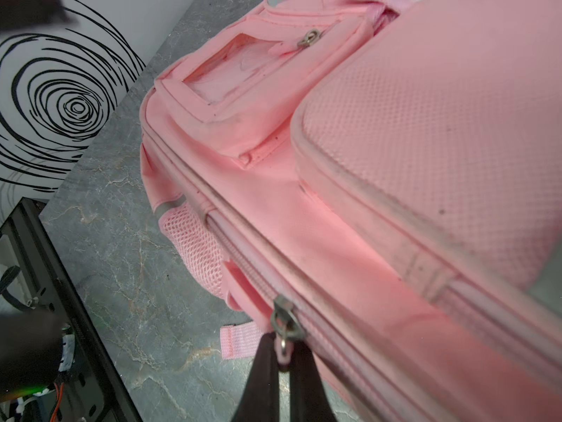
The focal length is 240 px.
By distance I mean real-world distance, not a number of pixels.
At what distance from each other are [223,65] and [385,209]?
0.615 feet

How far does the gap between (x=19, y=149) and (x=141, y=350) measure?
1.348 feet

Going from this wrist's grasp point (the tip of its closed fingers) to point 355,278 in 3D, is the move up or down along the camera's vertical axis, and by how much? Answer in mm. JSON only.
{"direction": "up", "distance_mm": 31}

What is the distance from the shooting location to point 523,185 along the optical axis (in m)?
0.061

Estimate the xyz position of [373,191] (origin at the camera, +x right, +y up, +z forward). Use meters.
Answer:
(0.026, 0.005, 0.067)

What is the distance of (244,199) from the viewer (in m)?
0.101

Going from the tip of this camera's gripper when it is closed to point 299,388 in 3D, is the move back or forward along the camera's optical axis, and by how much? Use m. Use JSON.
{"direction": "back", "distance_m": 0.029}

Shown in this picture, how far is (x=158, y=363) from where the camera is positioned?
0.808 ft

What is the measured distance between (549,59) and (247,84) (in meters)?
0.130

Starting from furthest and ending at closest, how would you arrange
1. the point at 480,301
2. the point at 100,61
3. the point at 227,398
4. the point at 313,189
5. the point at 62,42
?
the point at 100,61
the point at 62,42
the point at 227,398
the point at 313,189
the point at 480,301

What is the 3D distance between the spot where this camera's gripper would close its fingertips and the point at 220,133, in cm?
9.2

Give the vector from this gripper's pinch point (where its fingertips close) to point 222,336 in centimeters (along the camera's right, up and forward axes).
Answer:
(-5.5, -6.2, 13.2)

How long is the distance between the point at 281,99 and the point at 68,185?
464mm

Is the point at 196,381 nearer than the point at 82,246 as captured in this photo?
Yes

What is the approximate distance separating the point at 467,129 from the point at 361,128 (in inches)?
1.26

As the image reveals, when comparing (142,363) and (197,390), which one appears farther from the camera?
(142,363)

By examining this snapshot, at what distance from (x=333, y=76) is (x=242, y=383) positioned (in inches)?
9.17

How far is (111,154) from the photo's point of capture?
384 mm

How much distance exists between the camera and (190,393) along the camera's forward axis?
0.224 metres

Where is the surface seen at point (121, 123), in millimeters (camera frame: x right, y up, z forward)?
(-273, 139, 401)

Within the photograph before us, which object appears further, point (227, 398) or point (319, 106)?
point (227, 398)

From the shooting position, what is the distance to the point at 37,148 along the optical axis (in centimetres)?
42.1

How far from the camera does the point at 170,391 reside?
0.232 metres

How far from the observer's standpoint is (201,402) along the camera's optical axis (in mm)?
219

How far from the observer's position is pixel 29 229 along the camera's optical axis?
1.331 feet

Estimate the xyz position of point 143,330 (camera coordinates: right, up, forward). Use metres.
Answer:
(-0.154, -0.125, 0.265)

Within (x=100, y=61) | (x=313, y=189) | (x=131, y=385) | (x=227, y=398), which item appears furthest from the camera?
(x=100, y=61)
